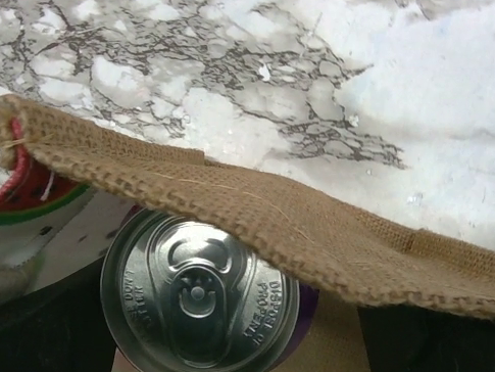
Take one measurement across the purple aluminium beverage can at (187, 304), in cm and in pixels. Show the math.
Real size ≈ 5.5 cm
Edge pixels: (108, 253), (277, 363)
Size in the image = √((277 − 108)² + (363 − 253)²) = 202 px
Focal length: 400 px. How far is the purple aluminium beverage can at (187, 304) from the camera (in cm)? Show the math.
Distance from the camera = focal length × real size / size in the image = 400 × 5.5 / 202 = 10.9 cm
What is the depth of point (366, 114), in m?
0.216
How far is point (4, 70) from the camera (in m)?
0.236
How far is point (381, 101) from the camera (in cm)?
21.6
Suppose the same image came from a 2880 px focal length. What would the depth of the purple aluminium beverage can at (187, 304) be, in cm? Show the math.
Distance from the camera = focal length × real size / size in the image = 2880 × 5.5 / 202 = 78.4 cm
